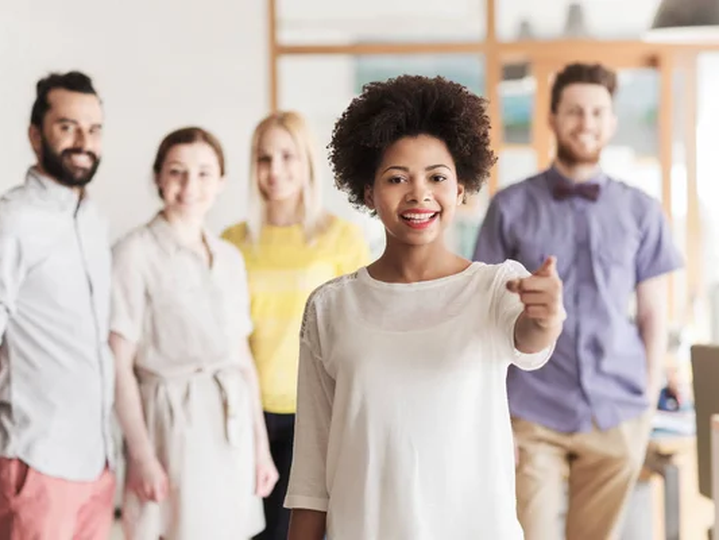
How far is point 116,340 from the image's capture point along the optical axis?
3.31 m

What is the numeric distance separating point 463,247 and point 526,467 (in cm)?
308

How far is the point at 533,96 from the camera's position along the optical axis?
21.1 feet

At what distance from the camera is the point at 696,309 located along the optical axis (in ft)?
19.4

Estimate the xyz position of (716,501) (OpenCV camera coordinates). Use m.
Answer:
(0.86, 0.56, 2.92)

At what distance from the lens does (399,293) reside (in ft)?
5.70

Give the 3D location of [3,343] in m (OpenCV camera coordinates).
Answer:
(-0.88, 0.18, 2.98)

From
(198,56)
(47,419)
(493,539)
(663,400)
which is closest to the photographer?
(493,539)

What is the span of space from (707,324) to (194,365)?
3418 millimetres

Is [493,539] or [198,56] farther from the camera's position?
[198,56]

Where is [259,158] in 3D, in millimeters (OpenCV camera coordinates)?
(-297, -331, 3596)

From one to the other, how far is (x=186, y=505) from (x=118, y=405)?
0.35 m

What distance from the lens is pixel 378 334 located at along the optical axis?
5.61ft

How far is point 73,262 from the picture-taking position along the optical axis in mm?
3054

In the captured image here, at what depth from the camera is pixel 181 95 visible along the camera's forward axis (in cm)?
562

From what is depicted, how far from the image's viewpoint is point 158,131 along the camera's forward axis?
18.0ft

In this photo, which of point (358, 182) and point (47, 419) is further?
point (47, 419)

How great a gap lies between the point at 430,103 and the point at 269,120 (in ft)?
6.22

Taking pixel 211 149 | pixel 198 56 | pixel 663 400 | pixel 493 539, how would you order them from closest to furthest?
pixel 493 539 → pixel 211 149 → pixel 663 400 → pixel 198 56

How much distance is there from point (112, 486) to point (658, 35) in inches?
86.1

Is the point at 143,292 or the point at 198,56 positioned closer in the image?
the point at 143,292

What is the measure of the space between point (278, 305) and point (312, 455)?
1.77 metres

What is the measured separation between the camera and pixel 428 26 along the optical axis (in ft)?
20.6
